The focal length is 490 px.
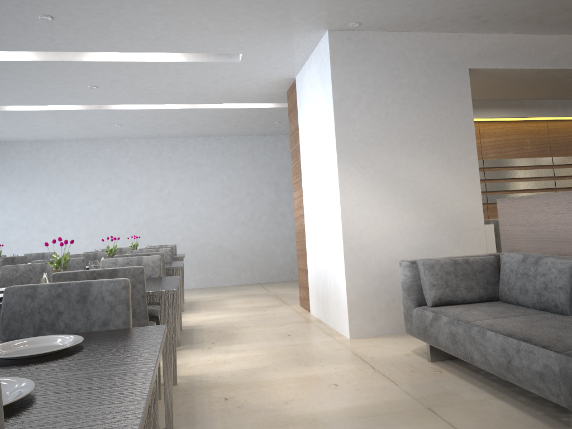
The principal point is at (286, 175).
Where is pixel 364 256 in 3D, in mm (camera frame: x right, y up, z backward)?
(626, -646, -3938)

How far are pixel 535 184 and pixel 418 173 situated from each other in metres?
2.44

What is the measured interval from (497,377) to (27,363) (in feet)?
8.23

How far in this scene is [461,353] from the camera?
264 centimetres

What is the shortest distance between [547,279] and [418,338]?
872 millimetres

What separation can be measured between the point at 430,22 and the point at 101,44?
2738mm

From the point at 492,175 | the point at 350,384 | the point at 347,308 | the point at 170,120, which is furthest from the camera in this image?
the point at 170,120

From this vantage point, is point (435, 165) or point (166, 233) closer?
point (435, 165)

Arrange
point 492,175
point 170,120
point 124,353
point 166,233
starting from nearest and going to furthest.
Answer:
point 124,353 < point 492,175 < point 170,120 < point 166,233

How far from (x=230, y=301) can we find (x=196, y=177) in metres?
2.62

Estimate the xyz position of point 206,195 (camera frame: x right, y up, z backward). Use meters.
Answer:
(-1.33, -0.34, -8.25)

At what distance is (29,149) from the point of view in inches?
307

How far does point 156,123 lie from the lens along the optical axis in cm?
716

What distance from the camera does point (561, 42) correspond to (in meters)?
4.52

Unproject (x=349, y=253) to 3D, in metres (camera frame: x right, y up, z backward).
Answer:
(0.51, -0.62, -3.92)

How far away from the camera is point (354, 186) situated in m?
3.99

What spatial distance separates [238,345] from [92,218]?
4.89 metres

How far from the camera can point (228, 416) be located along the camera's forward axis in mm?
2389

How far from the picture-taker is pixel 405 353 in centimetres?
334

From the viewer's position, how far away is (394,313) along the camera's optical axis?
155 inches

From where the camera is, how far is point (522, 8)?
12.8ft

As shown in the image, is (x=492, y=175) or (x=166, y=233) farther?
(x=166, y=233)

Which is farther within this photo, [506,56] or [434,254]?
[506,56]
